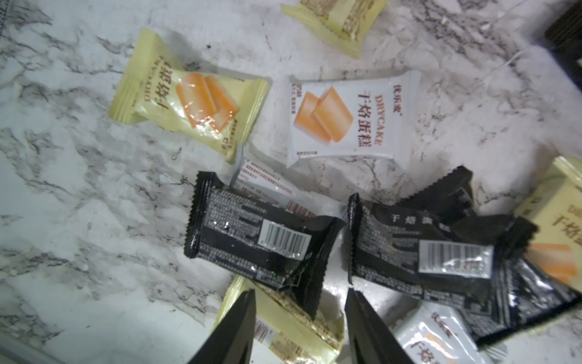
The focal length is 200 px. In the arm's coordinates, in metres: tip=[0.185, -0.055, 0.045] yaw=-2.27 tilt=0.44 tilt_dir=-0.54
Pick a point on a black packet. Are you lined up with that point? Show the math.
Black packet: at (258, 249)
Spot straight below the gripper: (300, 282)
Offset right in the picture ≈ -0.023 m
Offset up in the picture ≈ 0.018 m
Picture right, in the arm's axes = (cos(yaw), sin(yaw)) = (cos(-2.27), sin(-2.27)) = (-0.644, -0.765)
Picture up, in the arm's axes = (-sin(yaw), cos(yaw)) = (0.765, -0.644)
Move = offset right × picture right + offset up × picture up = -0.023 × (-0.644, -0.765) + 0.018 × (0.765, -0.644) = (0.029, 0.006) m
Target = tip + move = (0.185, -0.055) + (0.029, 0.006) = (0.214, -0.049) m
Length of the move = √(0.029² + 0.006²) = 0.030 m
Lined up (within 0.02 m)? 0.030 ≥ 0.02, so no
